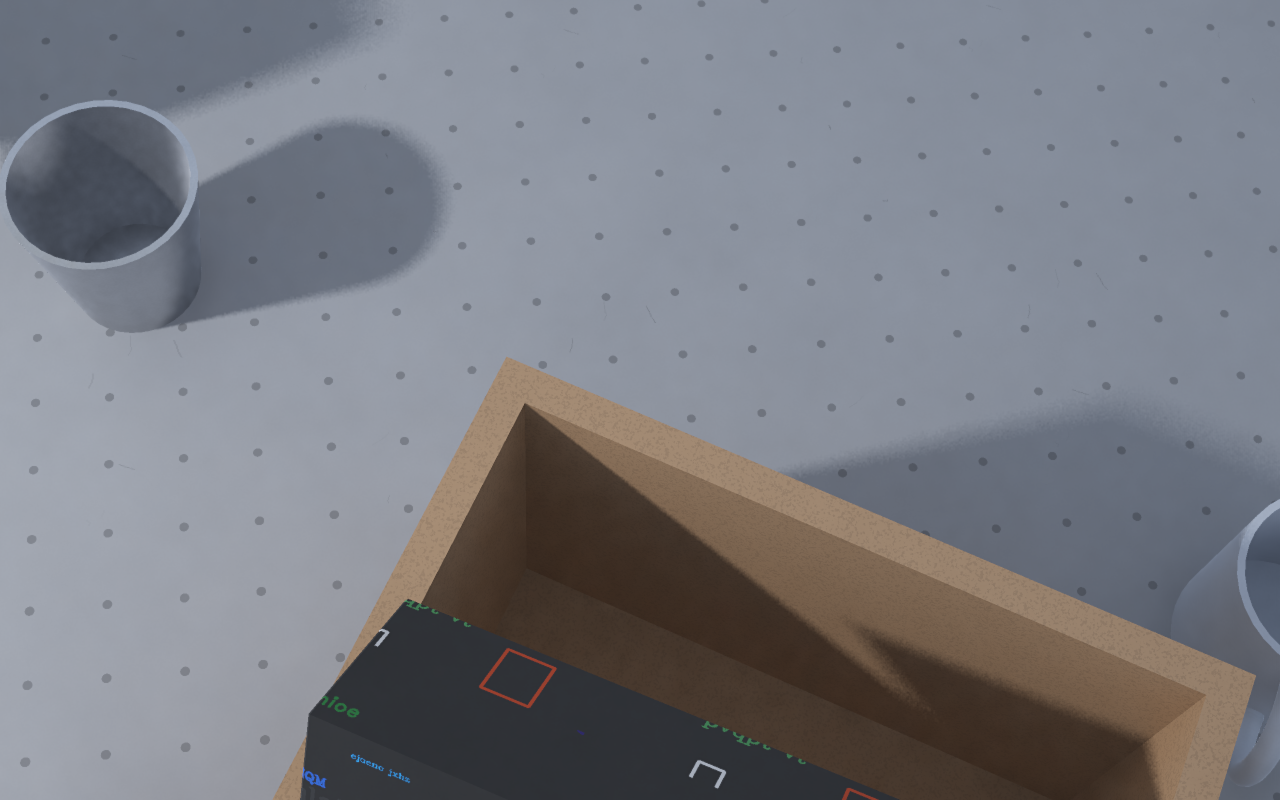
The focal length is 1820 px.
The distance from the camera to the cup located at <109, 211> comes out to 790 mm.
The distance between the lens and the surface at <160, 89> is 835 mm.
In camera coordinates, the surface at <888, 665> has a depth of 665 mm.
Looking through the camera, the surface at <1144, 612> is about 757 mm away.
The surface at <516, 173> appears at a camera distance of 827 mm.
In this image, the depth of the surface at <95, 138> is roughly 752 mm.
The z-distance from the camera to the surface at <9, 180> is 724 mm.
